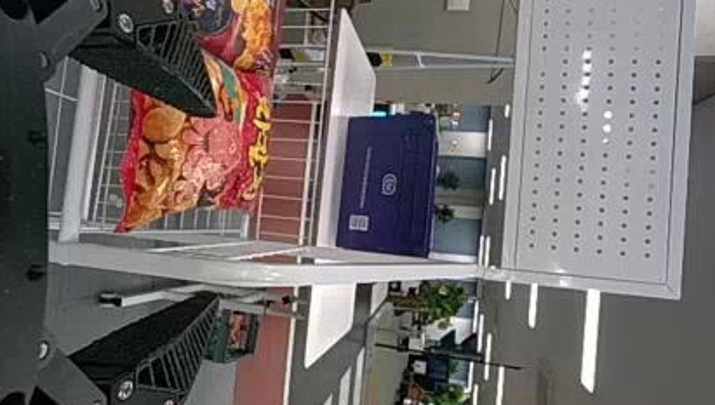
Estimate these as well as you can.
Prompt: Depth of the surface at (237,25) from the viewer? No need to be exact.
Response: around 40 cm

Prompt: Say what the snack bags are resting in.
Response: The snack bags are in a white wire basket.

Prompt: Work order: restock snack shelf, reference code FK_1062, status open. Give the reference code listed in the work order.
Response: The reference code is FK_1062.

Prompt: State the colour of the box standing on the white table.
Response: The box is dark blue.

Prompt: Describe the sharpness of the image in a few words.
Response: Slightly soft and grainy.

